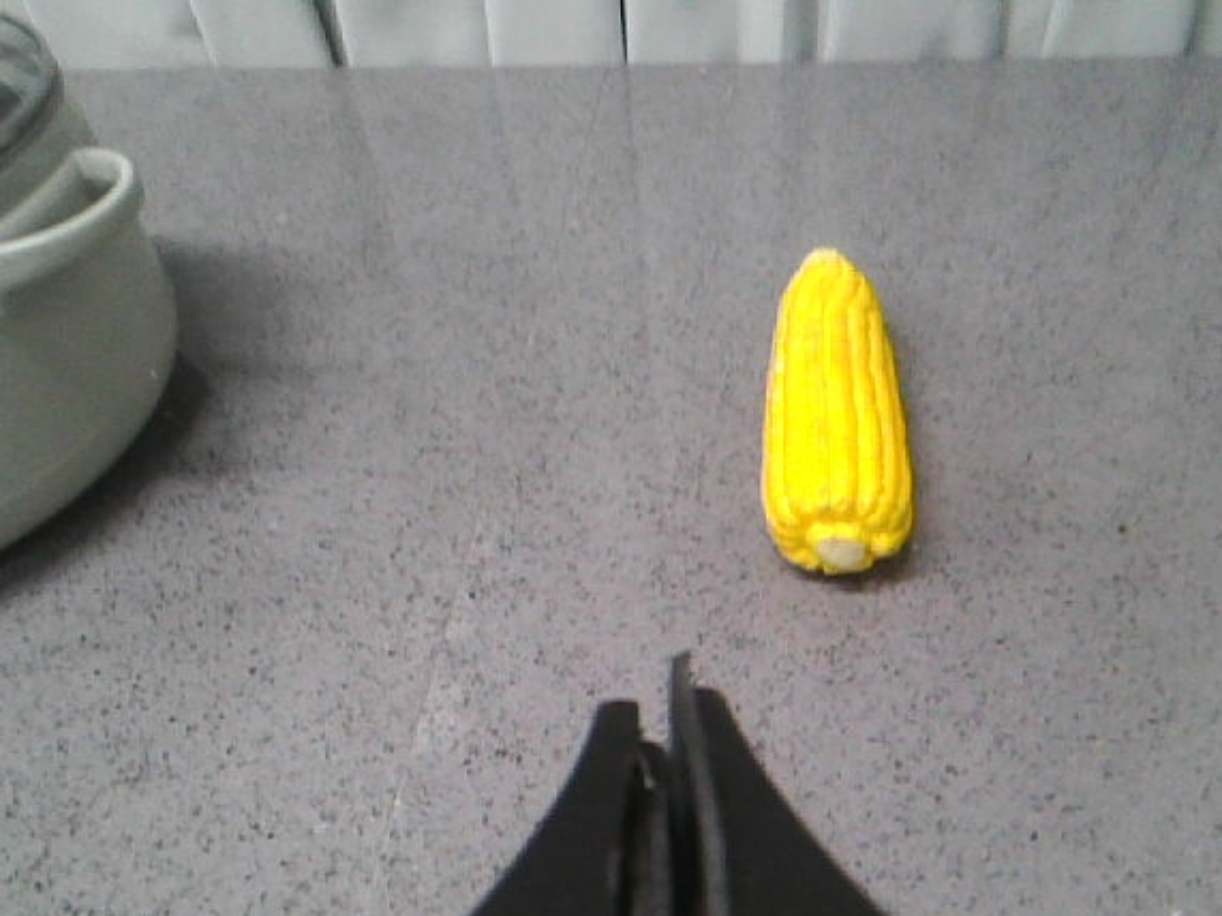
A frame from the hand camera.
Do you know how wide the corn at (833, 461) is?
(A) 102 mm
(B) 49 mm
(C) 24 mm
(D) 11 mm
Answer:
B
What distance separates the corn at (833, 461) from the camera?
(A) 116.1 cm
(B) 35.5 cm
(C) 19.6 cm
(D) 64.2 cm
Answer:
B
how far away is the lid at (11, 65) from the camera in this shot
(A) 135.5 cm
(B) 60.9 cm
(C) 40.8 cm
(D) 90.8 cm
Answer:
C
